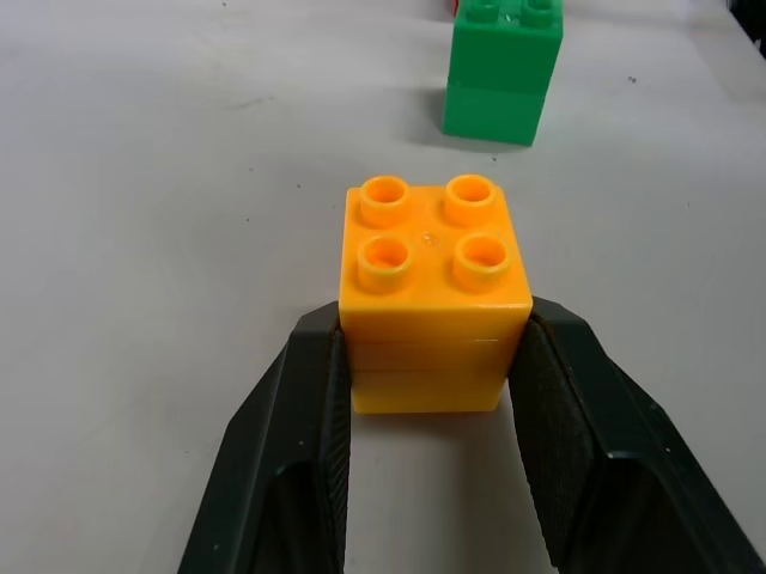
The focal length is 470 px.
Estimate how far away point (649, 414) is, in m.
0.063
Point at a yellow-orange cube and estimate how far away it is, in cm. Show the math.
Position in the image: (433, 287)
Edge pixels: (340, 295), (530, 292)
Size in the image = sqrt((530 - 340)^2 + (295 - 292)^2) = 190 px
Actual size: about 3.2 cm
Distance = focal length * actual size / size in the image = 470 * 3.2 / 190 = 7.9 cm
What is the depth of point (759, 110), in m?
0.172
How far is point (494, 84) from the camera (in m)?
0.143
